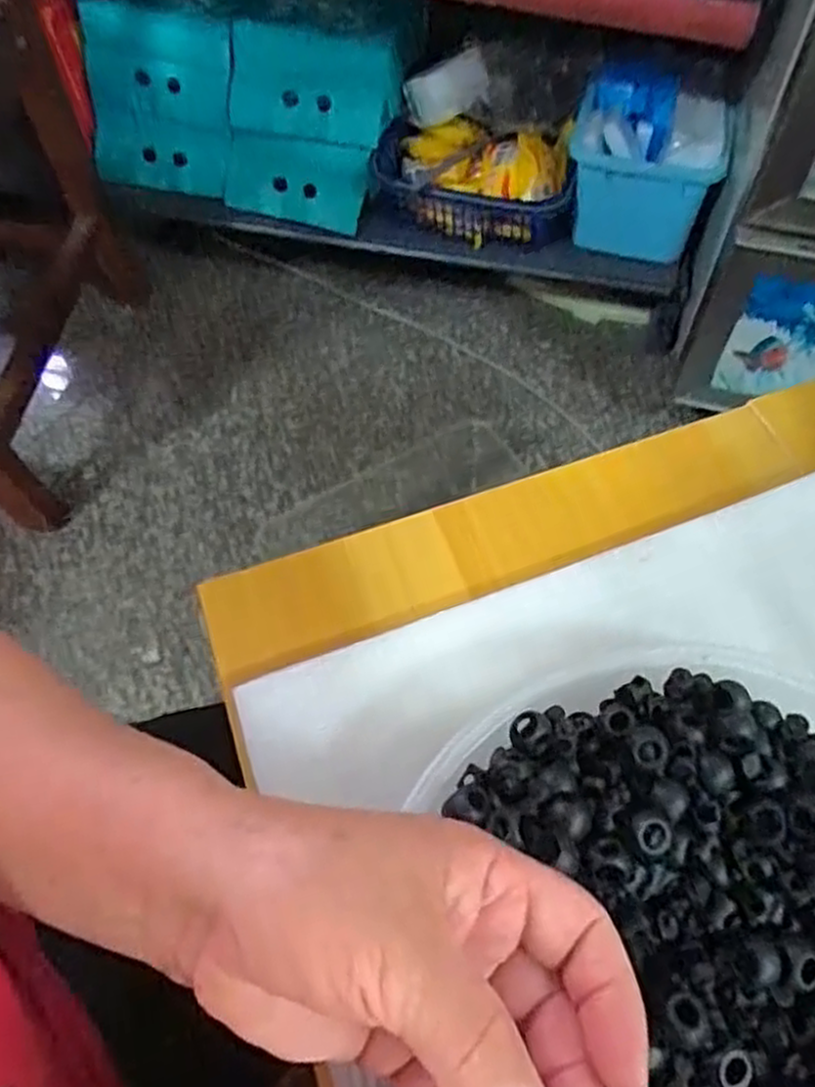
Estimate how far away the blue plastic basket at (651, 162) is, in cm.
112.6
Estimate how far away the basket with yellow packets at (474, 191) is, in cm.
109.4
